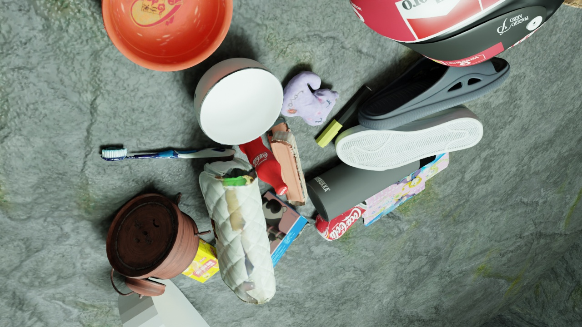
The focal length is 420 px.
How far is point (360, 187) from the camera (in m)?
0.743
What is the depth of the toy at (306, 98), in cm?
62.1
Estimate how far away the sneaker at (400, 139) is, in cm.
72.9
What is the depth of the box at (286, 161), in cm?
69.9
